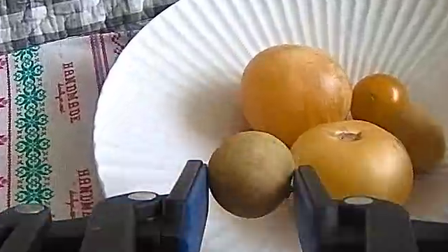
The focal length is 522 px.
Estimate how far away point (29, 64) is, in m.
0.291
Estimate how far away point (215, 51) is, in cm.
26.8
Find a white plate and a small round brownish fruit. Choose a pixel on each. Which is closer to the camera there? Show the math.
White plate: at (335, 4), depth ≈ 28.9 cm
Small round brownish fruit: at (251, 183), depth ≈ 14.4 cm
Compare the depths: 14.4 < 28.9
Answer: small round brownish fruit
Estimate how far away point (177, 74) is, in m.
0.252
